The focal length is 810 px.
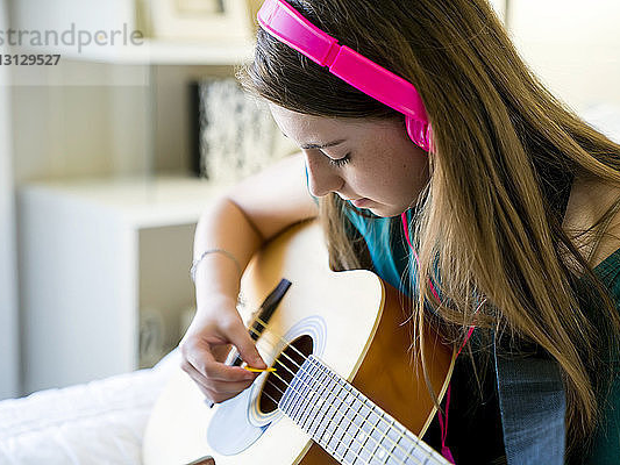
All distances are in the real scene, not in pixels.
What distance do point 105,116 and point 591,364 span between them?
127cm

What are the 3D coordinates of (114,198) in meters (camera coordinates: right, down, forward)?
(-0.42, -0.07, 1.74)

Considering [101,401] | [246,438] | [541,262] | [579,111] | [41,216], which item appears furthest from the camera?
[41,216]

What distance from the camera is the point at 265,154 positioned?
192 cm

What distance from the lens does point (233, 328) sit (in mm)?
1014

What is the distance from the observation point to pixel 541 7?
180 centimetres

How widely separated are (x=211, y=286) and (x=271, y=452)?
312 mm

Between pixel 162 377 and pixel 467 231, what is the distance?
706 millimetres

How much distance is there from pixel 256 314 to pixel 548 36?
3.54ft

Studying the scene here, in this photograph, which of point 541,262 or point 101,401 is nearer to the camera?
point 541,262

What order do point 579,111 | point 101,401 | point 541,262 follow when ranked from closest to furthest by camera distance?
point 541,262, point 101,401, point 579,111

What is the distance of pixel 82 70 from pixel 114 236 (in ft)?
1.25

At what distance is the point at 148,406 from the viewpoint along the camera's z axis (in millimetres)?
1214

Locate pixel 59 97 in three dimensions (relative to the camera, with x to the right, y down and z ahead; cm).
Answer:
(-55, -30, 179)

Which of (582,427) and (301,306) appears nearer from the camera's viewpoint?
(582,427)

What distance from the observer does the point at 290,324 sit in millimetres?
1014

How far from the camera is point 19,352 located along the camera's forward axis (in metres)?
1.89

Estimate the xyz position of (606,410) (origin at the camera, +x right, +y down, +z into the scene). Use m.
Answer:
(0.29, 0.18, 0.80)

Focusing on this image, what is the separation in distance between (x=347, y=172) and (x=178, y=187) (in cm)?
108

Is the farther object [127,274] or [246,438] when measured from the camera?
[127,274]

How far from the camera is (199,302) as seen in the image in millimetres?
1097

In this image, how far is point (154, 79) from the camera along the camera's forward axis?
1.66 metres

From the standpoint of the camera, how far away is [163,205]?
68.0 inches
